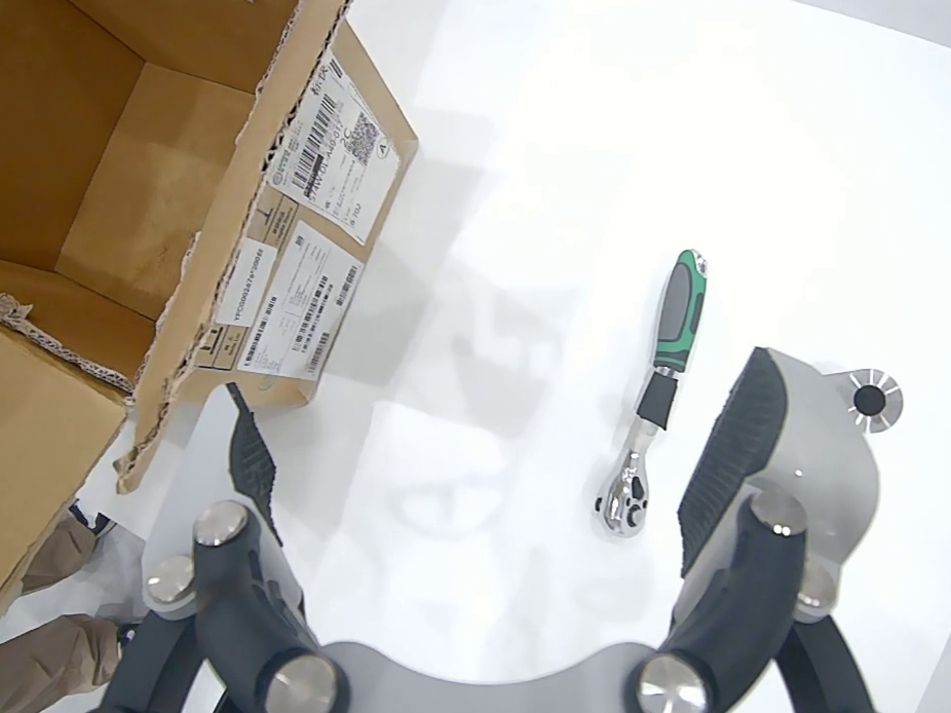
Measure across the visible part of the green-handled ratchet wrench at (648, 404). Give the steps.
Actual size: about 20.2 cm
Edges: (613, 534), (692, 250)
Size in the image = sqrt((692 - 613)^2 + (534 - 250)^2) = 295 px
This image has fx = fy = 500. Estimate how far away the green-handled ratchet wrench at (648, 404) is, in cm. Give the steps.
Depth = focal length * actual size / size in the image = 500 * 20.2 / 295 = 34.2 cm
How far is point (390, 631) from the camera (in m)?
0.361
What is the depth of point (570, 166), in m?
0.386
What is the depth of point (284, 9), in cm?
27.2
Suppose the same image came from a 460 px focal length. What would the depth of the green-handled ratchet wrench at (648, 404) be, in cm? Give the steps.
Depth = focal length * actual size / size in the image = 460 * 20.2 / 295 = 31.5 cm
